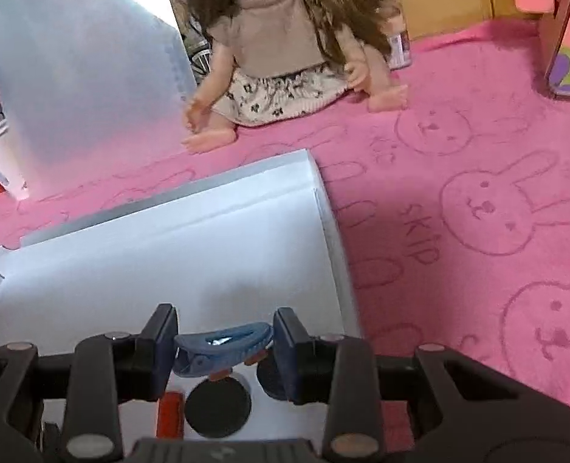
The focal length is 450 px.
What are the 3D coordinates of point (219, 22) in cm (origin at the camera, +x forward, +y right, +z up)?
(39.3, -5.8, 19.7)

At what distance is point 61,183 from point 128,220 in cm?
18.1

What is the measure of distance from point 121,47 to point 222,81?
11.4 centimetres

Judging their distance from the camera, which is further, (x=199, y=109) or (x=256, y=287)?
(x=199, y=109)

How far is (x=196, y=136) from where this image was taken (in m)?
0.416

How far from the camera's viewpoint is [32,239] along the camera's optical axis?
1.112 feet

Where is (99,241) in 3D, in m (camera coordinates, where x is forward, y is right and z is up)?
(0.334, -0.144, -0.009)

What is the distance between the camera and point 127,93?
0.429 metres

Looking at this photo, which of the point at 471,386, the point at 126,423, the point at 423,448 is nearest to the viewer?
the point at 423,448

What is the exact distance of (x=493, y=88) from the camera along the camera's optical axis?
0.360m

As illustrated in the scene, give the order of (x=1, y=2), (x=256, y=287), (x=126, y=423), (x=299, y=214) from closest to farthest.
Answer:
(x=126, y=423), (x=256, y=287), (x=299, y=214), (x=1, y=2)

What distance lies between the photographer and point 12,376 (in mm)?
70

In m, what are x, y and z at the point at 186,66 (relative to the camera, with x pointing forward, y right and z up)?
(0.425, -0.096, 0.165)

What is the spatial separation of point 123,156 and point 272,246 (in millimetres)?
235

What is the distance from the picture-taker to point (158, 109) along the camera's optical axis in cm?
43.2

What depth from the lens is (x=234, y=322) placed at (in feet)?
0.830

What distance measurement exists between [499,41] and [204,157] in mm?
335

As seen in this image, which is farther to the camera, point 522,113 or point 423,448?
point 522,113

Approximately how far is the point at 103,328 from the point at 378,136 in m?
0.253

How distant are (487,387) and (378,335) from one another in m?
0.152

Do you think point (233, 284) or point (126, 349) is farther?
point (233, 284)

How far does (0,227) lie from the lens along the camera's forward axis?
447 millimetres

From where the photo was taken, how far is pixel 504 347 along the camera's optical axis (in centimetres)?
19.8
